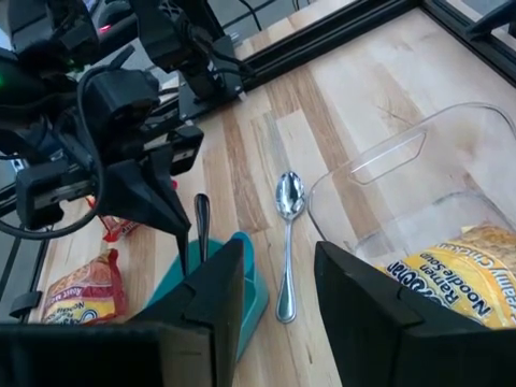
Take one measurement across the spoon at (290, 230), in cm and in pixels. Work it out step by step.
Physical size ~ 18.0 cm
Endpoints: (290, 171), (290, 321)
Apparent size = 321 - 171 = 150 px
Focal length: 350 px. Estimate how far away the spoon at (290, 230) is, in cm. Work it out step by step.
Distance = focal length * physical size / apparent size = 350 * 18.0 / 150 = 42.0 cm
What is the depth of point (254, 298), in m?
0.354
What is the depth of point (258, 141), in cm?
53.2
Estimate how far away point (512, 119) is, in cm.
37.2
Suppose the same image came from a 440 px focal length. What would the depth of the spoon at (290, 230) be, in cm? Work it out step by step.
Distance = focal length * physical size / apparent size = 440 * 18.0 / 150 = 52.8 cm
